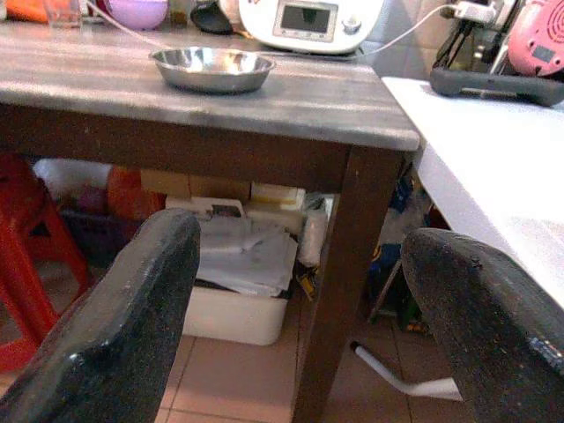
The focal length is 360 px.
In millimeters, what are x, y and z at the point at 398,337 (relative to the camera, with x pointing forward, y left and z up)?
(1060, -335, -381)

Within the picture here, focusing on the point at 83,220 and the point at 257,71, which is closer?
the point at 257,71

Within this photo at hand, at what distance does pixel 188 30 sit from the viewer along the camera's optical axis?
35.30 inches

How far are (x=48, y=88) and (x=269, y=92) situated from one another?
0.255 meters

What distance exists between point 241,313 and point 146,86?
635 millimetres

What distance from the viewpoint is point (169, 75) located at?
0.425m

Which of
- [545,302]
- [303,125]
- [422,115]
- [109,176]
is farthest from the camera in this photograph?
[109,176]

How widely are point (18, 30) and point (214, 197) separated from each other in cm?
54.9

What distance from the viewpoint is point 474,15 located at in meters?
0.708

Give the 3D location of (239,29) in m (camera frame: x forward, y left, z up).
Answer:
(0.927, 0.120, 0.463)

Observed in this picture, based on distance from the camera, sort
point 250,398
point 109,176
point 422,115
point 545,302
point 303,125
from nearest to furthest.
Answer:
1. point 545,302
2. point 303,125
3. point 422,115
4. point 250,398
5. point 109,176

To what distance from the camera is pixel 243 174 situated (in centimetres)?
45.3

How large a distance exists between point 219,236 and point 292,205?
0.244 meters

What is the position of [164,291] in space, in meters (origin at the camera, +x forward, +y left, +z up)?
(0.073, 0.025, -0.017)

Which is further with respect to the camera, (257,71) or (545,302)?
(257,71)

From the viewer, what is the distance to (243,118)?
38.5 centimetres

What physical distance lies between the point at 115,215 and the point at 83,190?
12.2 cm

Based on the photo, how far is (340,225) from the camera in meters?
0.478

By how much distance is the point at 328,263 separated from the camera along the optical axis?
0.518 m

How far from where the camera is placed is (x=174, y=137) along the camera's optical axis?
1.401ft

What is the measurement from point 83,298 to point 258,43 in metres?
0.833

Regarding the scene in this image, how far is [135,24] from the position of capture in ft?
2.694

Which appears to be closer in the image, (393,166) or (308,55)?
(393,166)
